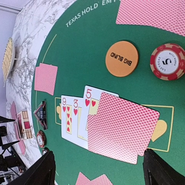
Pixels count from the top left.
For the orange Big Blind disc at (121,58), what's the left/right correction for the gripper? 3.0 centimeters to the right
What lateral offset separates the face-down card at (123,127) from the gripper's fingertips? 3.3 centimeters to the right
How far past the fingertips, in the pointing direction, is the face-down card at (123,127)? ~7.3 centimeters
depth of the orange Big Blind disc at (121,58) ~17.0 centimeters
